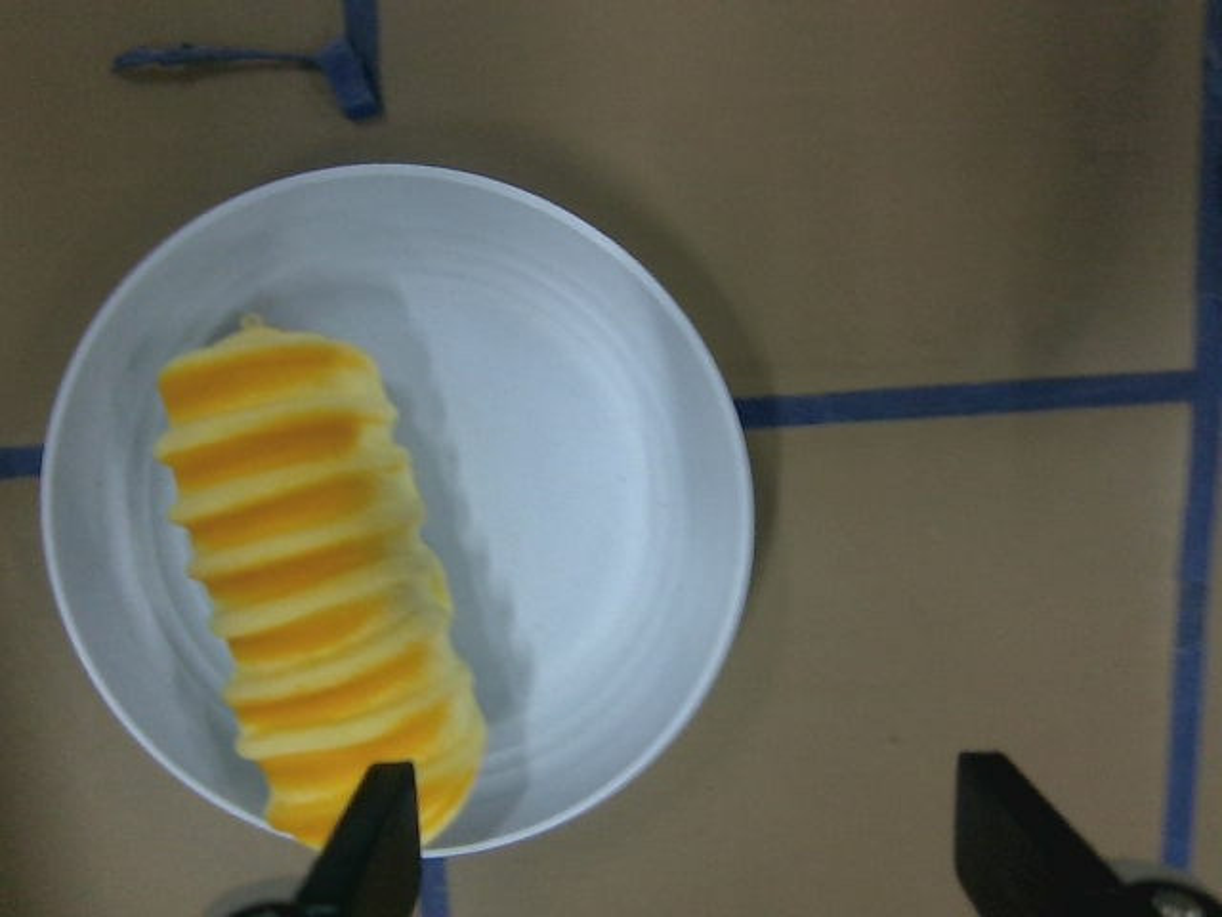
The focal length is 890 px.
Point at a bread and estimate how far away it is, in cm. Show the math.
Position in the image: (314, 583)
Endpoints: (215, 617), (431, 555)
Apparent size = √((431 - 215)² + (617 - 555)²) = 225 px
Real size ≈ 5.8 cm
Depth = focal length × real size / apparent size = 890 × 5.8 / 225 = 22.9 cm
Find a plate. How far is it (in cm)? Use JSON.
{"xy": [575, 480], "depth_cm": 27.2}
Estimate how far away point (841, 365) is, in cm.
26.6
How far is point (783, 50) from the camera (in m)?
0.251
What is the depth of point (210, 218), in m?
0.233
